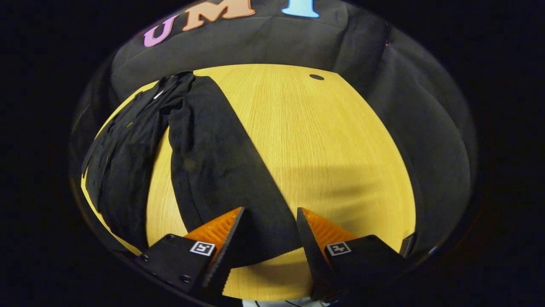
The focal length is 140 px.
The distance from the camera to the yellow wooden table located at (332, 149) comes out to 8.7 inches.
The distance from the camera to the spot at (276, 77) comes out to 14.8 inches.
The distance from the camera to the spot at (316, 69) comes out to 18.8 inches.
The distance from the camera to the spot at (216, 178) comes out to 7.2 inches.
The distance from the camera to the spot at (286, 210) comes out to 6.5 inches.
